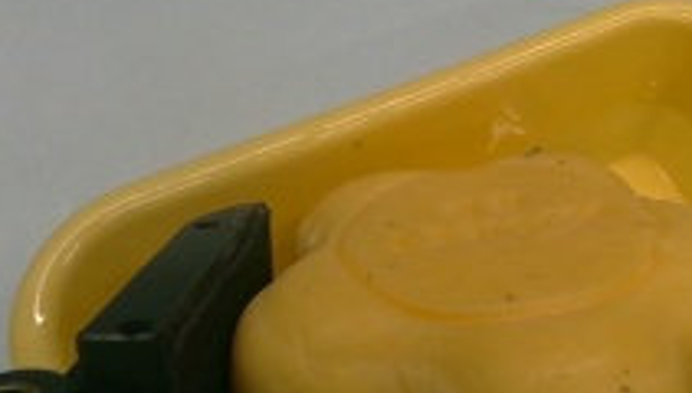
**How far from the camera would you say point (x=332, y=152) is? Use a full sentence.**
Along the camera's viewing axis, point (x=332, y=152) is 113 mm out.

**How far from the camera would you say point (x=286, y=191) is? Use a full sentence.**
Along the camera's viewing axis, point (x=286, y=191) is 115 mm out.

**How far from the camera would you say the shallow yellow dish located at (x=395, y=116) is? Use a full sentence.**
Along the camera's viewing axis, the shallow yellow dish located at (x=395, y=116) is 114 mm out.

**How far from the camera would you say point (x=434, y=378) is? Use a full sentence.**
Along the camera's viewing axis, point (x=434, y=378) is 62 mm out.

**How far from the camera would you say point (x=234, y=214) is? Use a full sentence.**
Along the camera's viewing axis, point (x=234, y=214) is 102 mm out.

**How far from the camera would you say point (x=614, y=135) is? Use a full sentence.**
Along the camera's viewing axis, point (x=614, y=135) is 133 mm out.

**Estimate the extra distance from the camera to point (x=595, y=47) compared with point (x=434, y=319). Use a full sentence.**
Behind point (x=434, y=319), at a greater camera distance, sits point (x=595, y=47), by 53 mm.

